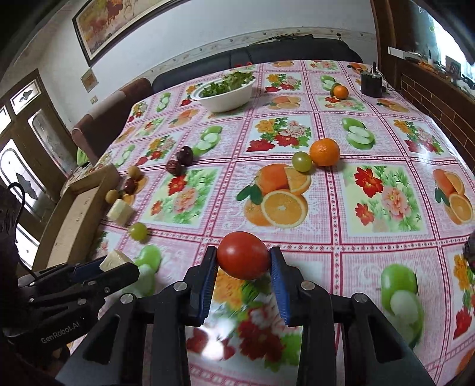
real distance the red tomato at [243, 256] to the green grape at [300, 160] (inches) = 5.3
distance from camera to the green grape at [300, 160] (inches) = 7.6
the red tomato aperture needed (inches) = 1.3
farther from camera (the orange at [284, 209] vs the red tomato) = orange
